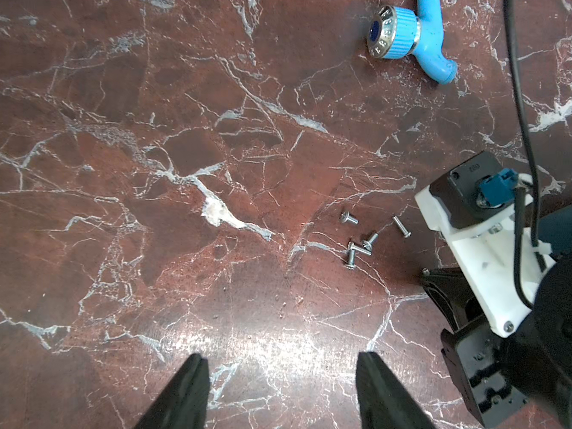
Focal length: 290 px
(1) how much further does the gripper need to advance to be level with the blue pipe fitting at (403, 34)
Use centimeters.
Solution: 21.3 centimeters more.
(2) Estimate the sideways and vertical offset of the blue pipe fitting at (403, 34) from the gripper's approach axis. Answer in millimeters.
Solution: Shift 102 millimeters to the right and 97 millimeters up.
